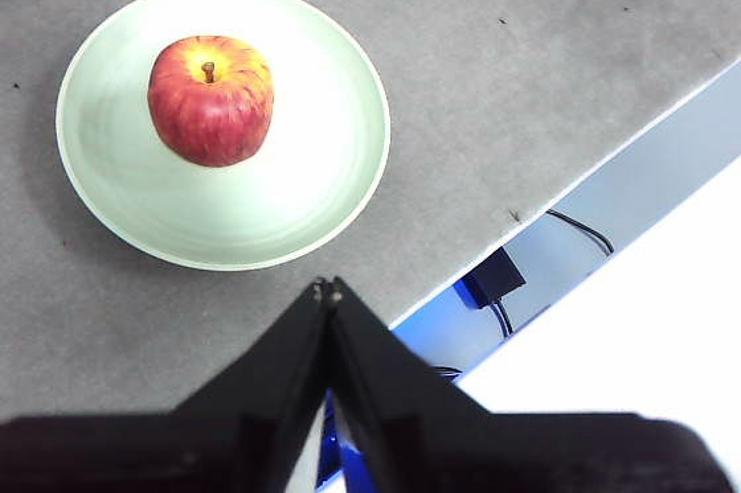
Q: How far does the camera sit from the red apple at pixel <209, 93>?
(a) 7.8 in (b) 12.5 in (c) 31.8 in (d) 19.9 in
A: (b) 12.5 in
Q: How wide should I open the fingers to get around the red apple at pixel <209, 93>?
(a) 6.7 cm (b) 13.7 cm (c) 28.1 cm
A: (a) 6.7 cm
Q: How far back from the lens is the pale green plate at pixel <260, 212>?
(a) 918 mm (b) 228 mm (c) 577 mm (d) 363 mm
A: (d) 363 mm
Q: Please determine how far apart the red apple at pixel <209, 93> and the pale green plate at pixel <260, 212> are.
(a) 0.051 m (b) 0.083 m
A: (b) 0.083 m
